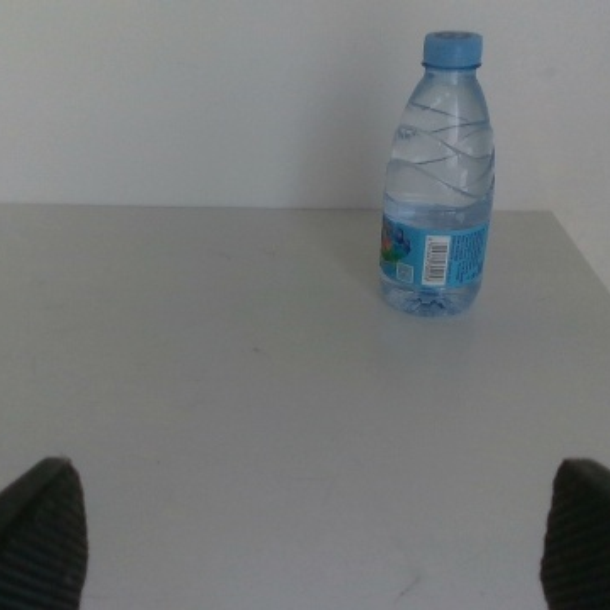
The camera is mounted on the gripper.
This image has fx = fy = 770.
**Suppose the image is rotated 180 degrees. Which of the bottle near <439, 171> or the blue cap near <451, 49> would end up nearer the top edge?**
The bottle

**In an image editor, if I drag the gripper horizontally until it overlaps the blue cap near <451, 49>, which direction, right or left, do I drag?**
Right

